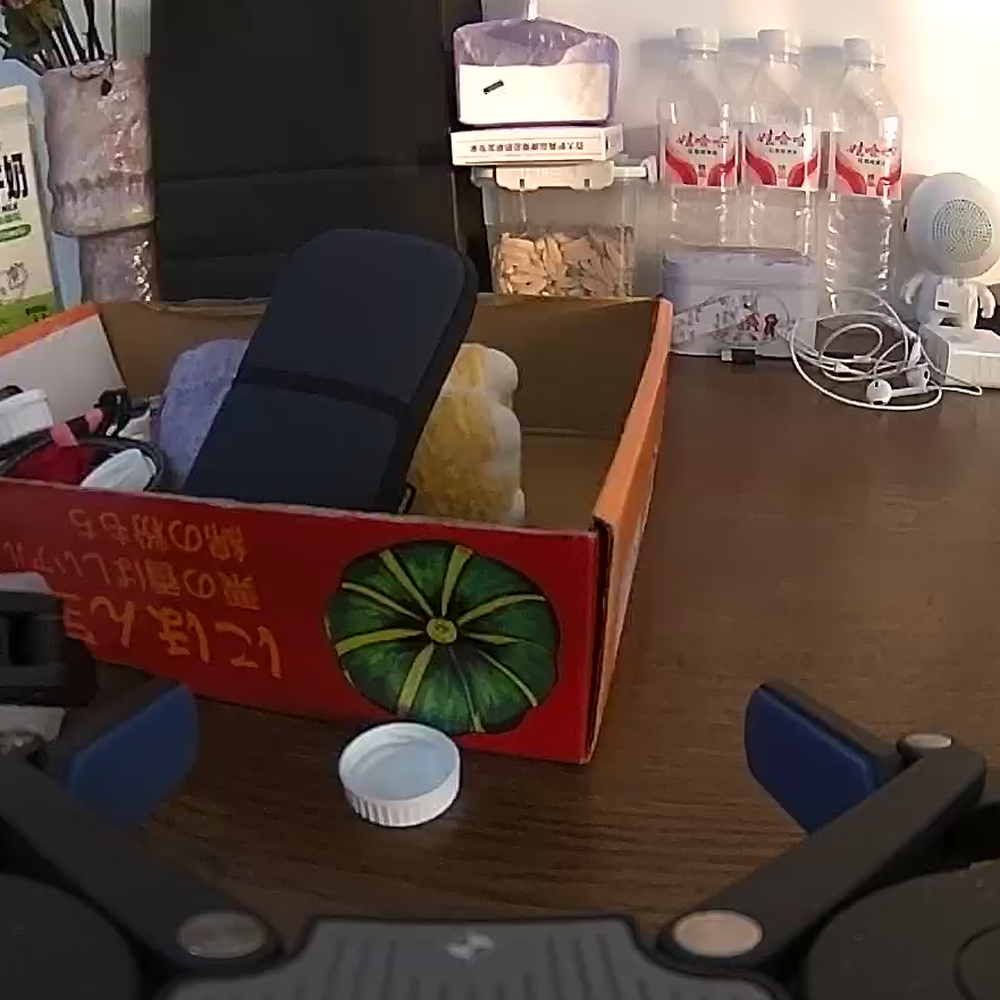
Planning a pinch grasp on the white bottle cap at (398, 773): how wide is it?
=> 31mm.
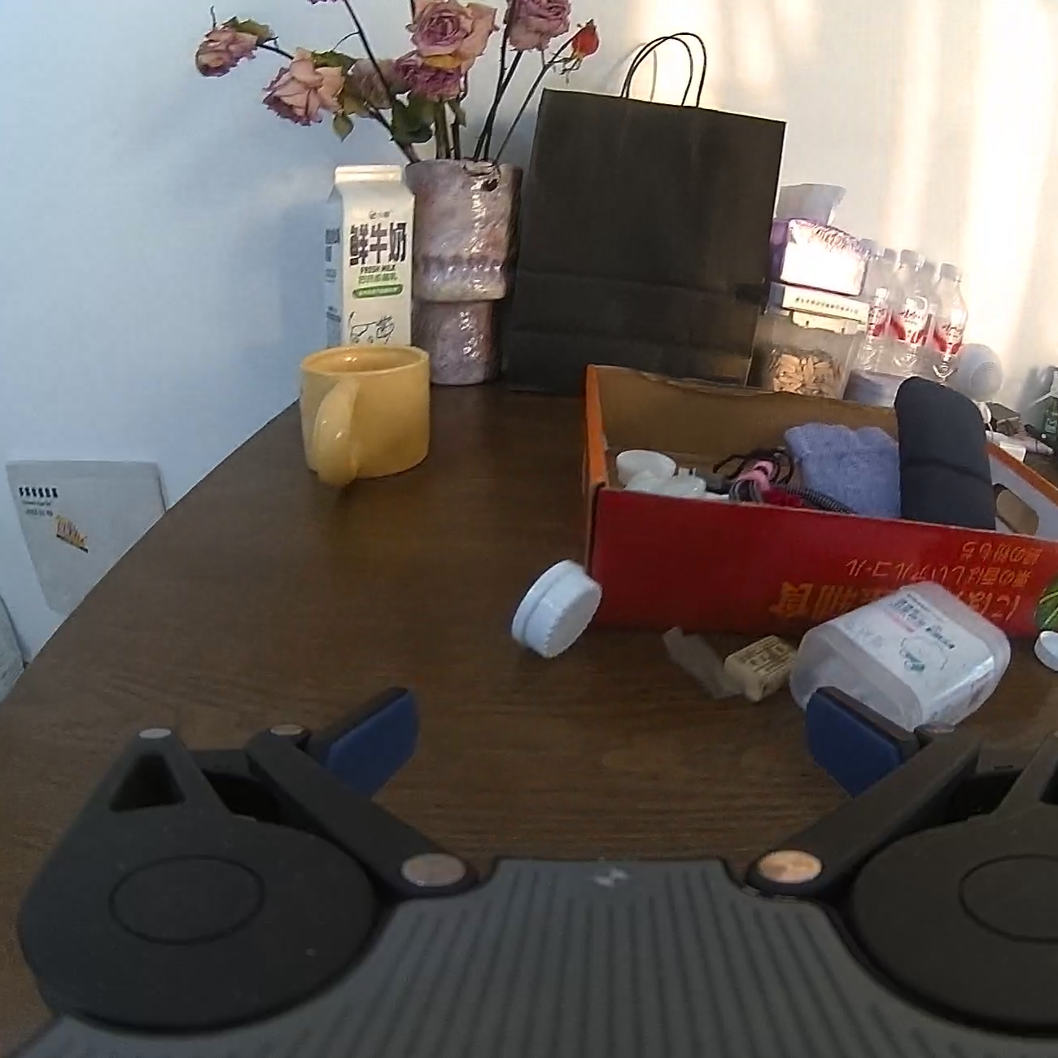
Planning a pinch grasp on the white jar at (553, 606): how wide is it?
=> 40mm.
